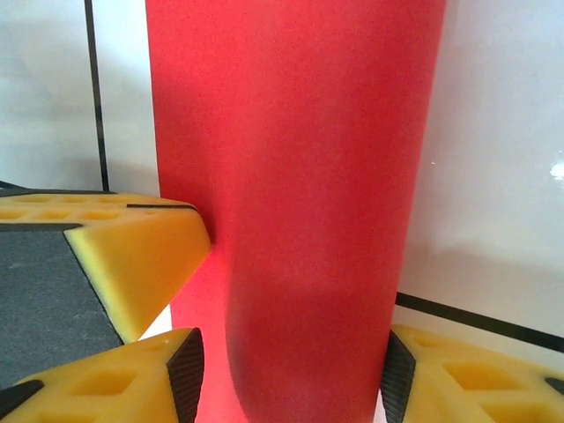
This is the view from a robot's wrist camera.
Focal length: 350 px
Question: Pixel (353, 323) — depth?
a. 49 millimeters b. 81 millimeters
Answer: b

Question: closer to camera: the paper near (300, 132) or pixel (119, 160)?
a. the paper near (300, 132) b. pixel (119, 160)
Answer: a

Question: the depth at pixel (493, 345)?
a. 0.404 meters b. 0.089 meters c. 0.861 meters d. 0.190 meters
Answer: b

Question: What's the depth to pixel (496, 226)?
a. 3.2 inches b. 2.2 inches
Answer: a

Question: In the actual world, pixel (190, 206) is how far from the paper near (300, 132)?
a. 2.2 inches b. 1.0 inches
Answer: a

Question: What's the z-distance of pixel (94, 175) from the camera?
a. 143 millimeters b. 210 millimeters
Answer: a

